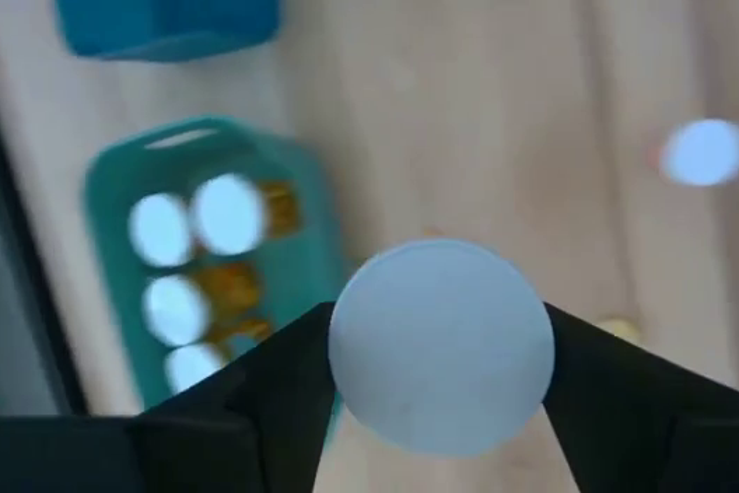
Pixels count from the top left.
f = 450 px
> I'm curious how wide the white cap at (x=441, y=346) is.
About 44 millimetres.
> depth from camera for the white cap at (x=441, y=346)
About 88 millimetres.
